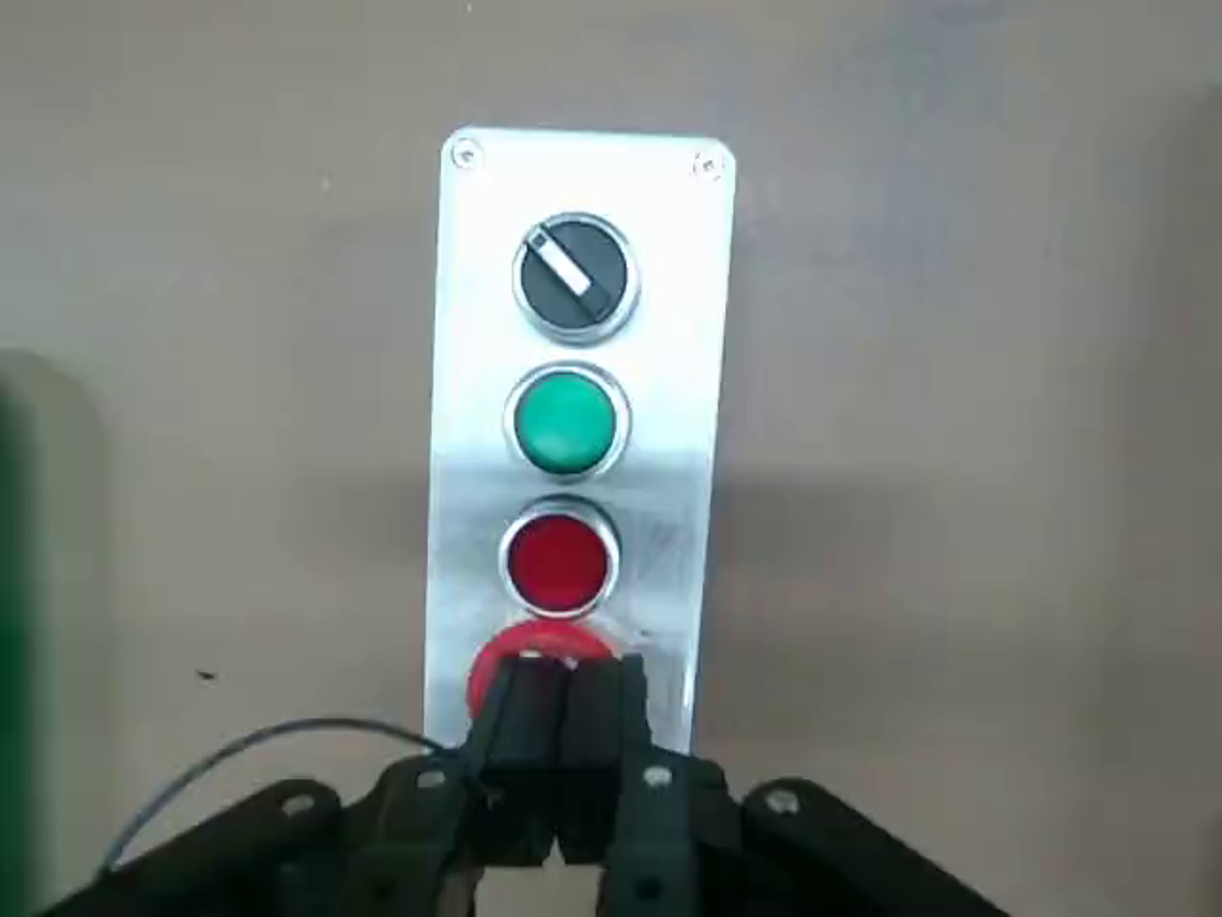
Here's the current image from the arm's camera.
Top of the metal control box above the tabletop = 82 mm
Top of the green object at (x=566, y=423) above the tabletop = 78 mm
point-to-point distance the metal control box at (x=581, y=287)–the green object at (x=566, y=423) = 31 mm
